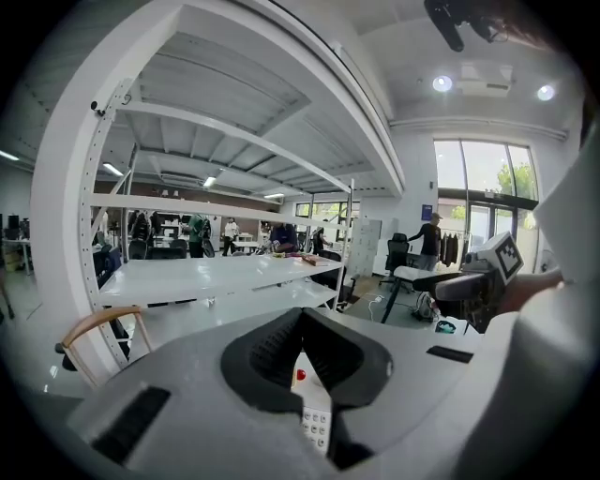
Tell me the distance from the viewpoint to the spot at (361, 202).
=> About 4.53 m.
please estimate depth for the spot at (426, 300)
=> The spot at (426, 300) sits about 1.57 m away.
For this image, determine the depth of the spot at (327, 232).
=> Maybe 5.45 m.
